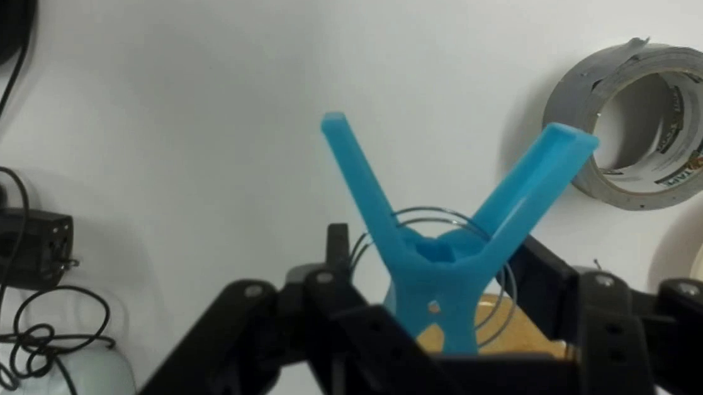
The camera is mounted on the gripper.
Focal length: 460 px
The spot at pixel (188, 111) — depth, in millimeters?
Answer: Roughly 367 millimeters.
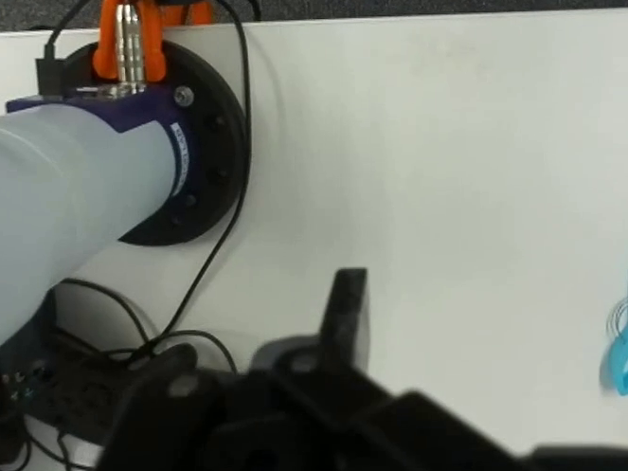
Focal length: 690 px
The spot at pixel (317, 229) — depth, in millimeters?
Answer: Roughly 557 millimeters.
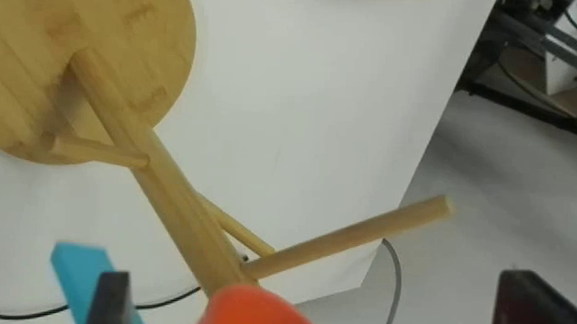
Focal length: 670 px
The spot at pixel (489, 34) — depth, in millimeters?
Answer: Roughly 1116 millimeters.
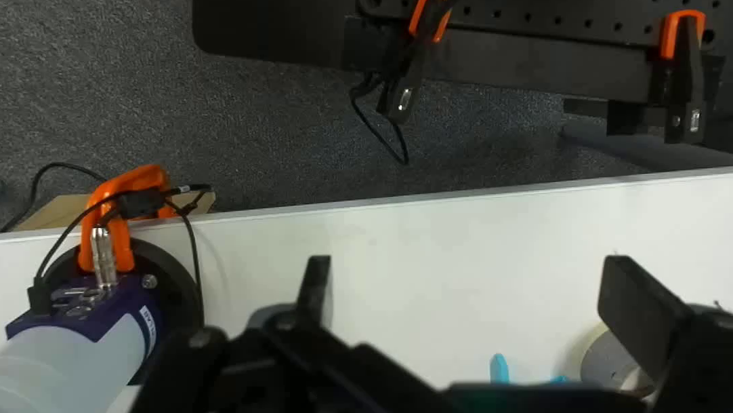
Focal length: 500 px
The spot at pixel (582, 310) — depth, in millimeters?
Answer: Roughly 511 millimeters.
